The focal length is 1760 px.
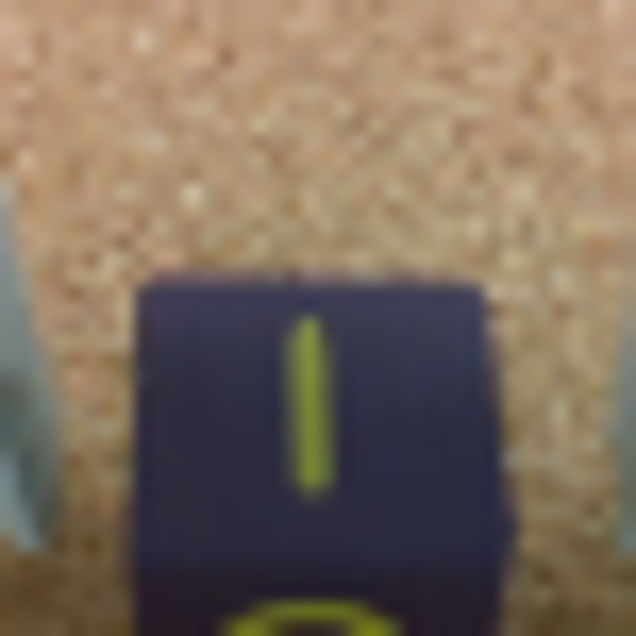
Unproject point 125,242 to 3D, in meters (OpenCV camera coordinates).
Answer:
(-0.024, -0.009, 0.225)

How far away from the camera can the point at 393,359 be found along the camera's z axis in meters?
0.173

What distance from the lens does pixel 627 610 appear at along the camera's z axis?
0.628ft

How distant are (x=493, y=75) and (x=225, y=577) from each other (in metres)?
0.108

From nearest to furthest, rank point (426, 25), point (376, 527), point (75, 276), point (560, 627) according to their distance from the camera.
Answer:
1. point (376, 527)
2. point (560, 627)
3. point (75, 276)
4. point (426, 25)

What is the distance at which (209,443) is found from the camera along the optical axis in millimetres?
169

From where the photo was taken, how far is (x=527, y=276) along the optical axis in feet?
0.733

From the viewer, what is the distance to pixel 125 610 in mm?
189

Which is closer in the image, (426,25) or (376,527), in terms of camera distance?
(376,527)

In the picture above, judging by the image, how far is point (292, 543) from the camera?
164 mm

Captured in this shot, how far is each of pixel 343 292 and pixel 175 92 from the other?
76 mm

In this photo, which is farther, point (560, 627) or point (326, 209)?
point (326, 209)

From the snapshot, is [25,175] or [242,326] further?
[25,175]

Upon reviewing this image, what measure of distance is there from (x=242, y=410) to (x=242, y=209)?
0.206 ft

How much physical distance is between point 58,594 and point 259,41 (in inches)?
3.71

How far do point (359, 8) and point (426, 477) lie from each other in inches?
4.29

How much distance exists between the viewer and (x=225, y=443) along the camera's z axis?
16.9 cm

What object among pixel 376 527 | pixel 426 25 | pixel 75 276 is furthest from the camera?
pixel 426 25

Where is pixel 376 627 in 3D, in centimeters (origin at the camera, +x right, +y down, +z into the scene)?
(0.6, 3.0, 17.1)

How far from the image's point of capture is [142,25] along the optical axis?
0.253m

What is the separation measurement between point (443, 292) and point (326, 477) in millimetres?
23

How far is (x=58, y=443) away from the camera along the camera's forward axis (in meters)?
0.201

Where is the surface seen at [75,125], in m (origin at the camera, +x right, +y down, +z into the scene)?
(-0.032, -0.026, 0.239)
